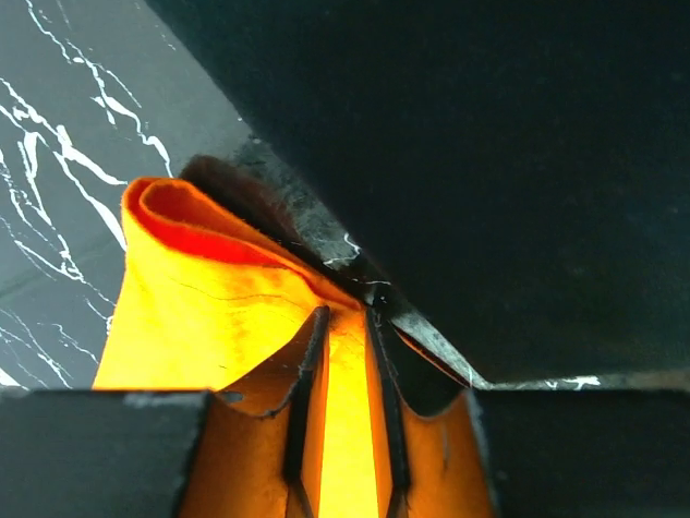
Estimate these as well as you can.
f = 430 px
Operator: Please report the distance between the lens and pixel x=23, y=425. No need to be exact.
Robot: 0.03 meters
Operator: What distance separates pixel x=245, y=336 from the camera? No need to be exact.
Robot: 0.16 meters
Operator: camera to pixel x=448, y=236 distance pls
No need to be exact.
Robot: 0.07 meters
Operator: How far from the camera would you say pixel x=55, y=252 is? No need to be exact.
Robot: 0.20 meters
Operator: Depth to pixel x=97, y=69, please. No need to be exact.
Robot: 0.15 meters
